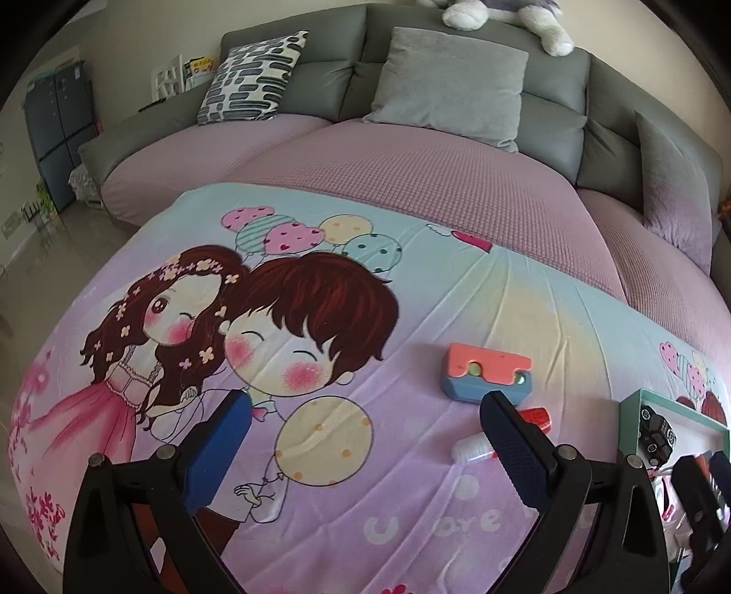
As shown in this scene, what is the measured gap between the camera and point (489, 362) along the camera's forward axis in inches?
7.24

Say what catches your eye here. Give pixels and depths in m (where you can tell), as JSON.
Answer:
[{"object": "orange-and-blue block", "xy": [486, 373], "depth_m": 0.179}, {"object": "white cap", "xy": [474, 449], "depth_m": 0.154}, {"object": "dark cabinet", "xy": [60, 123]}, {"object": "teal-rimmed white tray", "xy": [628, 406]}]

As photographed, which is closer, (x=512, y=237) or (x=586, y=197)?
(x=512, y=237)

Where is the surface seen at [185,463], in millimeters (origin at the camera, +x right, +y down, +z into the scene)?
(-51, 43, 61)

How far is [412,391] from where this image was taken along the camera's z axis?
0.190m

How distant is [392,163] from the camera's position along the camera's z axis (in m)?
0.433

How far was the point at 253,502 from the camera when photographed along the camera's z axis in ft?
0.455

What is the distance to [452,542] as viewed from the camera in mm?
126

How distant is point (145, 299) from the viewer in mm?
224

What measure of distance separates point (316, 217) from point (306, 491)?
27.7 cm

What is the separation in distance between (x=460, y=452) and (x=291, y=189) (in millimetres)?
390

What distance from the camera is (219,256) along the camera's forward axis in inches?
10.23

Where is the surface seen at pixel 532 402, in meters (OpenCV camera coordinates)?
(0.131, 0.068, 0.183)

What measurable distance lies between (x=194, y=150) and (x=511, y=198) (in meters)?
0.782

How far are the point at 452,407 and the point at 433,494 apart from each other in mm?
62

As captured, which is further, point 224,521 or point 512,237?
point 512,237

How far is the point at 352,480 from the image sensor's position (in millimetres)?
154

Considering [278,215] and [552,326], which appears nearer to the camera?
[552,326]
